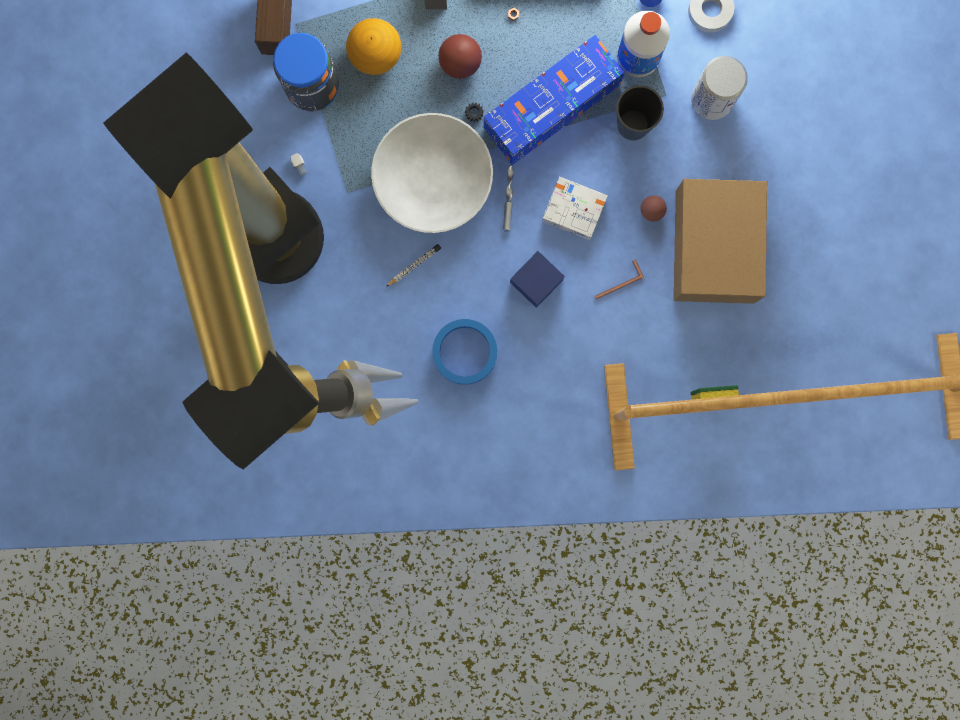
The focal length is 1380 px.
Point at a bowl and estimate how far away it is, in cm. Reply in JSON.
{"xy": [432, 172], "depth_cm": 212.7}
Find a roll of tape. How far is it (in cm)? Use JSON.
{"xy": [708, 21], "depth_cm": 213.0}
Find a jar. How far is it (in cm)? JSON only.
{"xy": [306, 72], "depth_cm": 200.3}
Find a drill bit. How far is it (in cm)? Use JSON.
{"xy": [508, 202], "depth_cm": 211.6}
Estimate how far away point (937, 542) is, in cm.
295.0
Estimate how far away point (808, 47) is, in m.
2.145
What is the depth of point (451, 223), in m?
2.093
